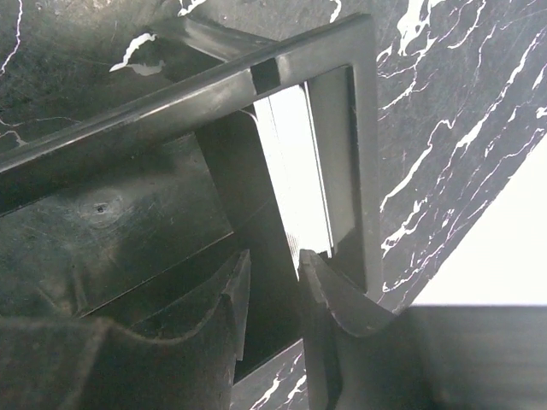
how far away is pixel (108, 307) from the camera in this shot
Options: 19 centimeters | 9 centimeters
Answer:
19 centimeters
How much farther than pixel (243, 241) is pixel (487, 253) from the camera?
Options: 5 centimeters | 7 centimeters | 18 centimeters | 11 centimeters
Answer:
18 centimeters
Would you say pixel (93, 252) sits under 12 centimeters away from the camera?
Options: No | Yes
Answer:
No
